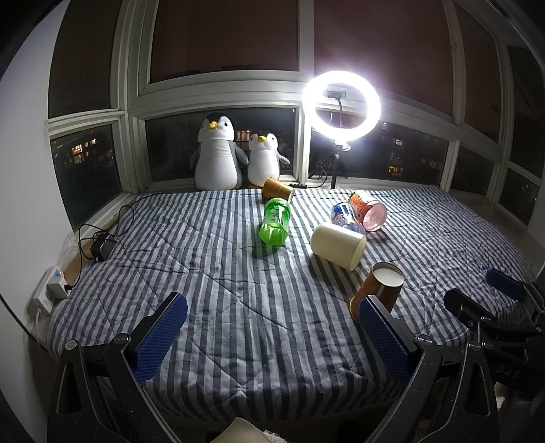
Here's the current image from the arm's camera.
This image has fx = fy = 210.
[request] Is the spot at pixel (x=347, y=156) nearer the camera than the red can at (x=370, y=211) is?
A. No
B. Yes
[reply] A
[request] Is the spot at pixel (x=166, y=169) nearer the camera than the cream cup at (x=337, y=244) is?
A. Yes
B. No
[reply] B
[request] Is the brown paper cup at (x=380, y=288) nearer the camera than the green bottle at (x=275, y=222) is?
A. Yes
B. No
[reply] A
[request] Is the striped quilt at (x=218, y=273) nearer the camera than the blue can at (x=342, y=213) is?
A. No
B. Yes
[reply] B
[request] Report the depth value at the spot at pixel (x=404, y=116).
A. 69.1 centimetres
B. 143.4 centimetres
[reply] A
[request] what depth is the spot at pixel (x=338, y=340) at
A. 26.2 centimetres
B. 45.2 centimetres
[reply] A
